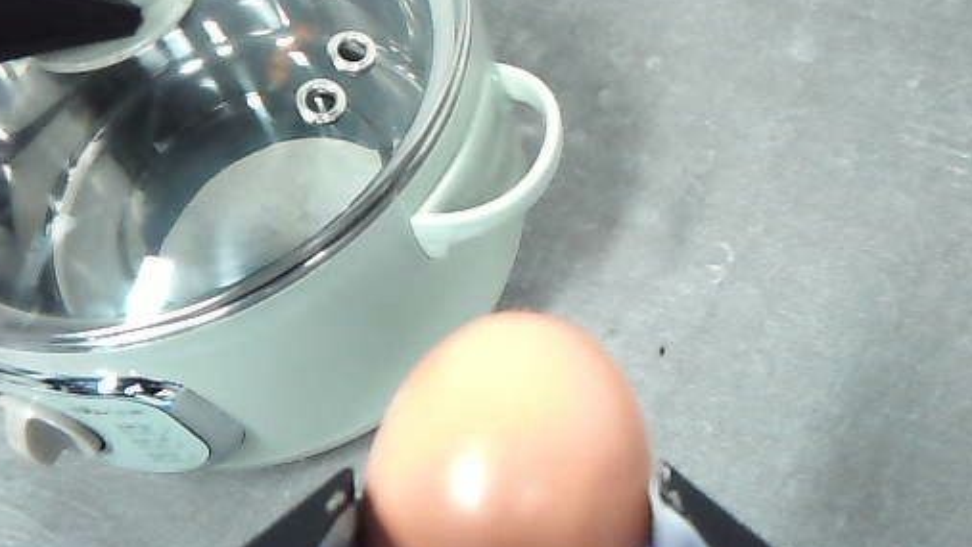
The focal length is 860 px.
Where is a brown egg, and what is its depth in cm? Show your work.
Location: (505, 509)
Edges: (369, 464), (643, 546)
Apparent size = sqrt((643 - 369)^2 + (546 - 464)^2) = 286 px
Actual size ≈ 3.9 cm
Depth = focal length * actual size / apparent size = 860 * 3.9 / 286 = 11.7 cm
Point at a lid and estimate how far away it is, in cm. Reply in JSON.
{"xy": [117, 190], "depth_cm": 43.2}
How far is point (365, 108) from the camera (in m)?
0.42
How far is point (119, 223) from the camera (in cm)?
42.8
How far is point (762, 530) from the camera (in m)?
0.34
